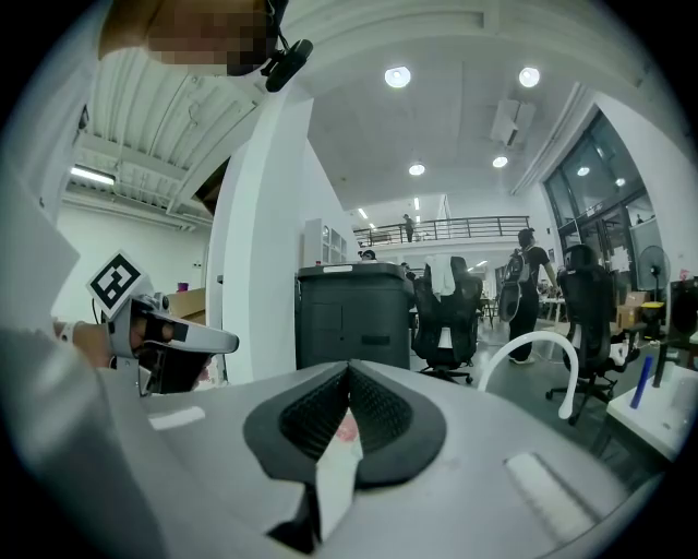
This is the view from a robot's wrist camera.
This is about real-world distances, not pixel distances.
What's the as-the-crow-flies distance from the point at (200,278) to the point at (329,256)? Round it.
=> The distance is about 314 cm.
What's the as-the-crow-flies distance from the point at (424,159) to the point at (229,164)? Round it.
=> The distance is about 554 cm.
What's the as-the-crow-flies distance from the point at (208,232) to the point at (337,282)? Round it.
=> The distance is about 418 cm.
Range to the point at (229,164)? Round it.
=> It's 124 cm away.
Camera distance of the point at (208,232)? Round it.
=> Close to 313 cm.
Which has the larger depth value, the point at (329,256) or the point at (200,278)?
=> the point at (200,278)
